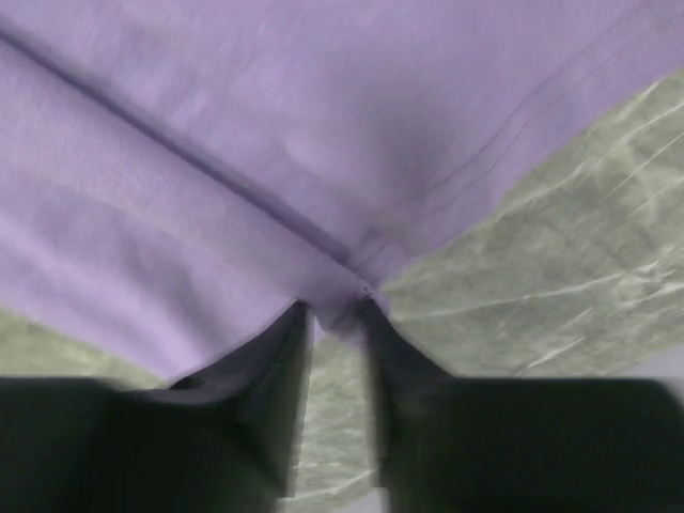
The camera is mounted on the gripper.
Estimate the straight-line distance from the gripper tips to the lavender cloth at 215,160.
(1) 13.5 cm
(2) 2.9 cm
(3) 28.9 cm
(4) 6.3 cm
4
